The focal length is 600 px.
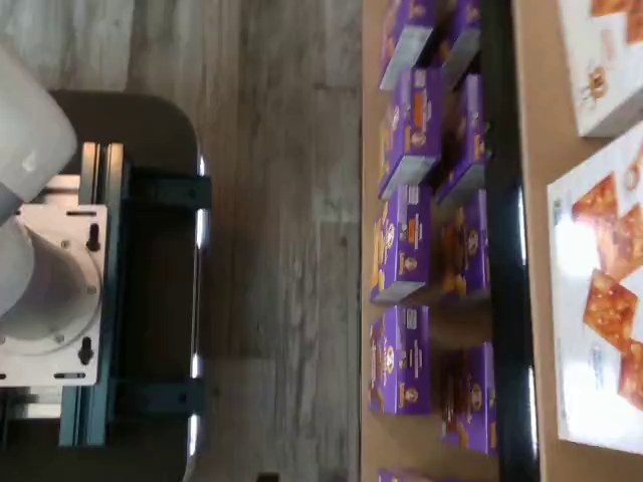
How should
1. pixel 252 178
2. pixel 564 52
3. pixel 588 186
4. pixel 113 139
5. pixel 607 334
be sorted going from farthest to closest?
pixel 252 178 → pixel 113 139 → pixel 564 52 → pixel 588 186 → pixel 607 334

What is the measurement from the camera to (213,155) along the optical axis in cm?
110.8

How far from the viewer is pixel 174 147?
0.754 meters

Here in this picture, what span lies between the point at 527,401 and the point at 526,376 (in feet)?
0.046

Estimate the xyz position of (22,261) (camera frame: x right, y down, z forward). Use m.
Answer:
(-0.234, 0.007, 0.464)

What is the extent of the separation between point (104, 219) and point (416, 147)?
43.1 cm

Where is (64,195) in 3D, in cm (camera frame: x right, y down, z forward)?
(-30.7, -6.5, 70.5)

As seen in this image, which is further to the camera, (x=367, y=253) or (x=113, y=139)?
(x=367, y=253)

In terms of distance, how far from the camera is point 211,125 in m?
1.121

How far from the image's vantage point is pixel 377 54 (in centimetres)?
111.9

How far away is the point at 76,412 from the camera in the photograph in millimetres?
615

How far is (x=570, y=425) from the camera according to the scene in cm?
31.3

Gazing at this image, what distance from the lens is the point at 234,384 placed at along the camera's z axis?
1.018 m

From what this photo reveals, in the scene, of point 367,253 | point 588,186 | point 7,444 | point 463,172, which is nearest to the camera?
point 588,186

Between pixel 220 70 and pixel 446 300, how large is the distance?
0.602 m

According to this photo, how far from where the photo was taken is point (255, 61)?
1.163 m

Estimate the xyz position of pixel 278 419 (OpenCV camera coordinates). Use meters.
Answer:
(-0.086, 0.279, 1.014)

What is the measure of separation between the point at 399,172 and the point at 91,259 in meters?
0.467

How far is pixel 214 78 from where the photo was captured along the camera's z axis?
1144mm

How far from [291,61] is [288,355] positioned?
0.562 meters

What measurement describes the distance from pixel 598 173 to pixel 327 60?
95.1 cm

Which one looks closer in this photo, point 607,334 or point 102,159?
point 607,334
